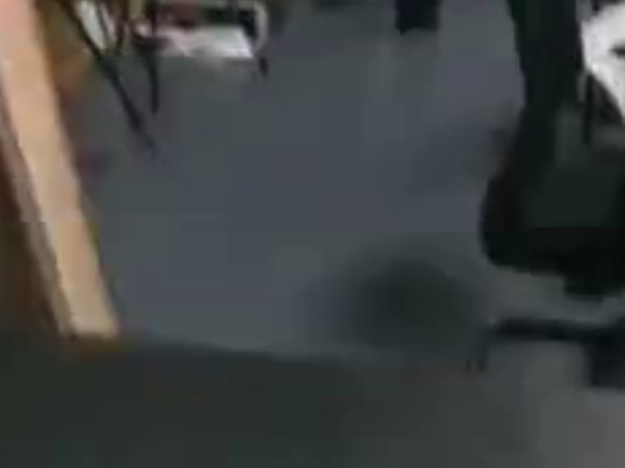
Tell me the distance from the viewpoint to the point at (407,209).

281.4 centimetres

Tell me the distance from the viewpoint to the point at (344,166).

320.7 centimetres

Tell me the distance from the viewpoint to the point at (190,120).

378.7 centimetres

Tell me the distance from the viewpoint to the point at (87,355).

46.4 centimetres

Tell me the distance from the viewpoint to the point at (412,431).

37.9 centimetres

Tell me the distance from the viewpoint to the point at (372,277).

240.1 centimetres

